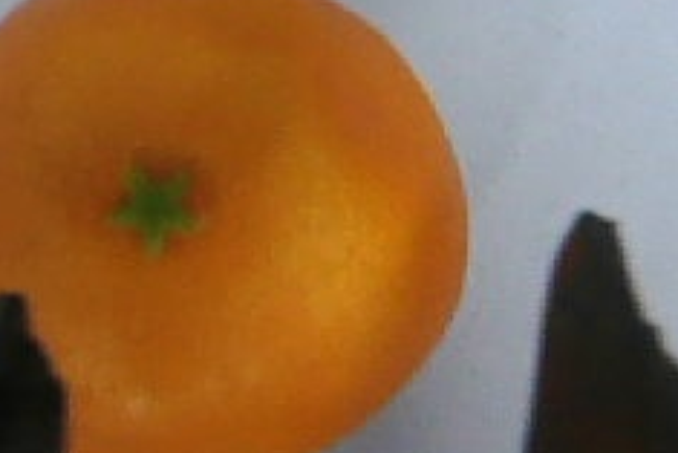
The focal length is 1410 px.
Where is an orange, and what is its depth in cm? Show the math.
Position in the image: (188, 157)
Endpoints: (3, 19), (383, 406)
Span in pixels = sqrt((383 - 3)^2 + (406 - 19)^2) = 542 px
True span: about 6.8 cm
Distance = focal length * true span / span in pixels = 1410 * 6.8 / 542 = 17.7 cm
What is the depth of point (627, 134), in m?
0.234
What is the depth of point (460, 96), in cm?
23.5
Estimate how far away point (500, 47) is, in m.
0.236
